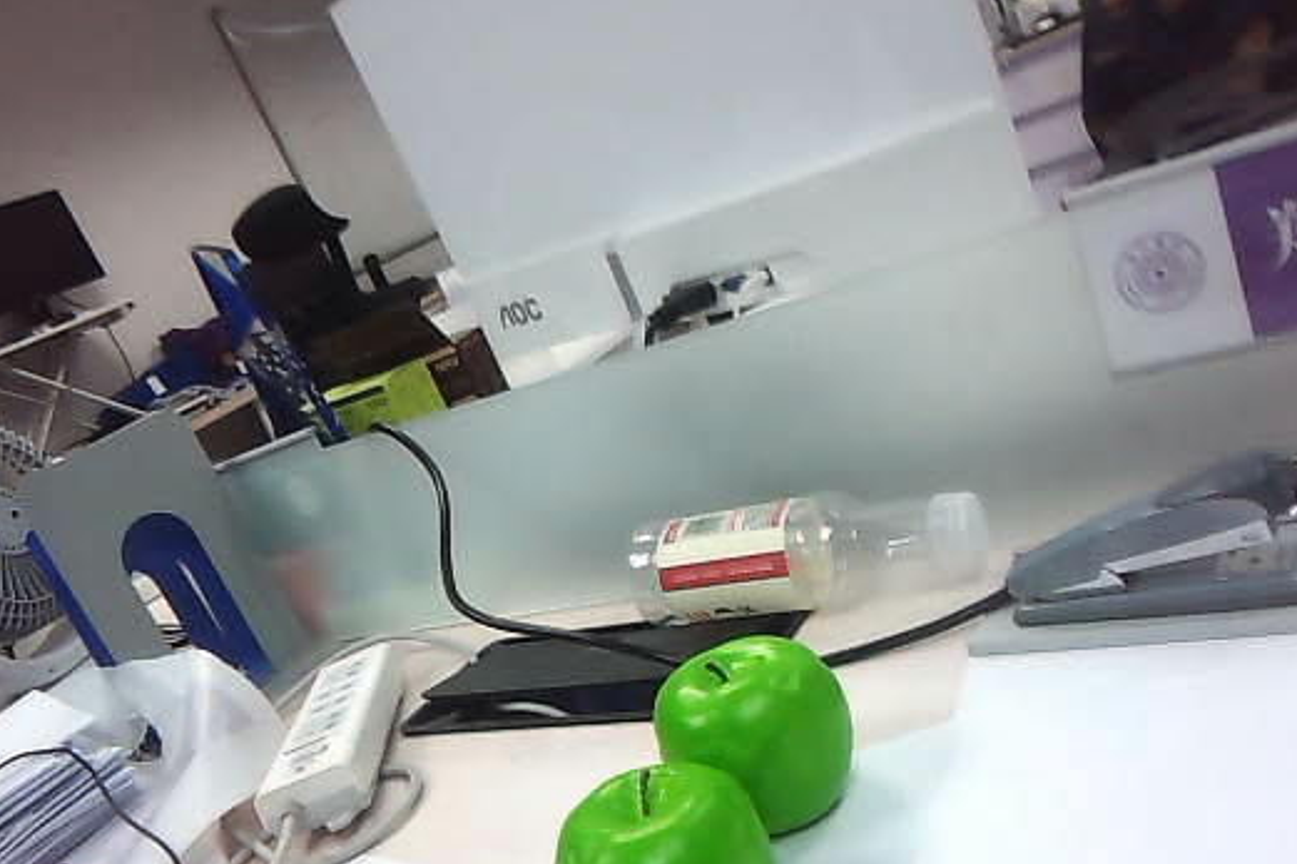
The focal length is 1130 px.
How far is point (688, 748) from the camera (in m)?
0.453
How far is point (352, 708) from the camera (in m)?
0.705
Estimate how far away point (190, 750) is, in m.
0.708
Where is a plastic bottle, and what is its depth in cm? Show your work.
Pixel: (802, 551)
Opposite edges: (631, 568), (986, 537)
Apparent span = √((986 - 631)² + (568 - 537)²) = 356 px
True span ≈ 20.4 cm
Depth = focal length × true span / apparent span = 1130 × 20.4 / 356 = 64.8 cm
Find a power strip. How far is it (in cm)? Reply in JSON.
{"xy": [327, 768], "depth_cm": 63.0}
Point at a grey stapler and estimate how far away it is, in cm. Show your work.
Pixel: (1196, 546)
Opposite edges: (1173, 484), (1185, 613)
Apparent span = √((1185 - 1173)² + (613 - 484)²) = 130 px
True span ≈ 5.6 cm
Depth = focal length × true span / apparent span = 1130 × 5.6 / 130 = 48.7 cm
